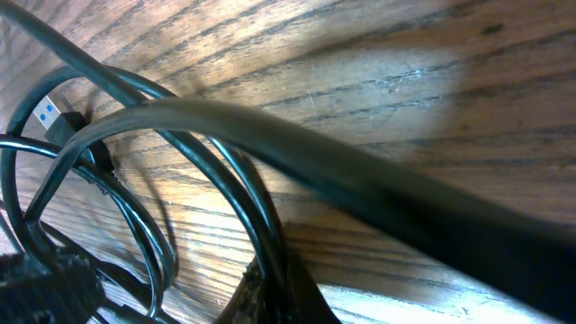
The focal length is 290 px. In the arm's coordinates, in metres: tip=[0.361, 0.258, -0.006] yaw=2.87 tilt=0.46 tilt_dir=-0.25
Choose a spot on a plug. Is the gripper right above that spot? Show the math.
Plug: pixel (63, 121)
Going straight down, the gripper lands at: (289, 261)
Gap right in the image ~ -0.101 m
Gap up in the image ~ 0.036 m
Image right, in the arm's axes = (cos(yaw), sin(yaw)) = (cos(2.87), sin(2.87)) = (-0.963, 0.268)
Image up, in the arm's axes = (-sin(yaw), cos(yaw)) = (-0.268, -0.963)
Move = gap right * image right + gap up * image up = -0.101 * (-0.963, 0.268) + 0.036 * (-0.268, -0.963) = (0.088, -0.062) m
Goal = tip + move = (0.361, 0.258) + (0.088, -0.062) = (0.449, 0.196) m
Distance to move = sqrt(0.088**2 + (-0.062)**2) = 0.108 m
Lined up (within 0.02 m)? 0.108 >= 0.02, so no
